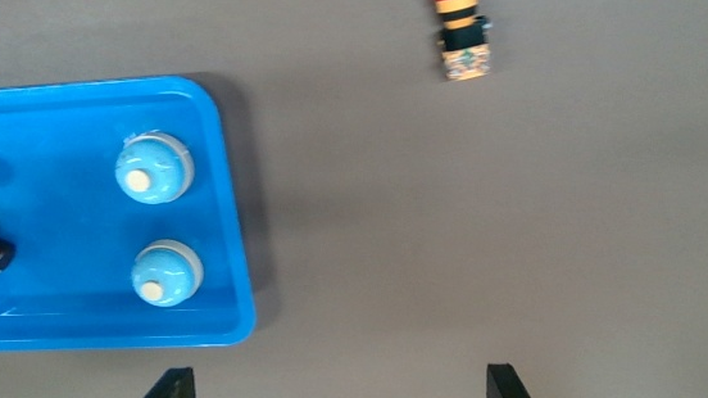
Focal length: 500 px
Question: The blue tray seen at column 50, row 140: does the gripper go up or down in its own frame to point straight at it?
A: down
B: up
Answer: B: up

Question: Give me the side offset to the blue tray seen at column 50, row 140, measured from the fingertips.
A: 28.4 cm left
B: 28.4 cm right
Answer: A: 28.4 cm left

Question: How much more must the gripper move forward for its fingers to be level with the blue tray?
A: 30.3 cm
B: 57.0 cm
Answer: A: 30.3 cm

